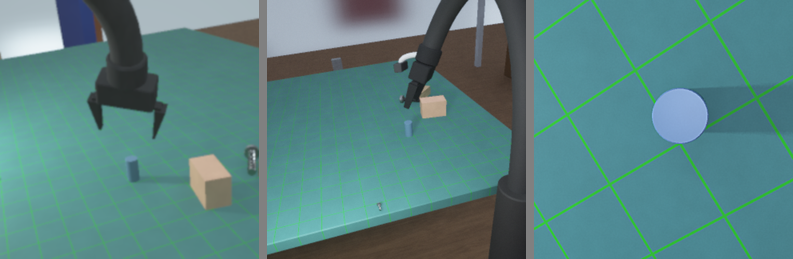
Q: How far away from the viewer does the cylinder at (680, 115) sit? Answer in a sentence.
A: I'd estimate 15.7 cm.
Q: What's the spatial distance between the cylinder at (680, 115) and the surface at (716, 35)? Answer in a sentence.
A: They're about 6.4 cm apart.
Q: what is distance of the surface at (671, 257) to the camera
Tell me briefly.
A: 21.3 cm, roughly.
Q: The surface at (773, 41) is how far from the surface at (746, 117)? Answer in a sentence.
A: I get 4.2 cm.
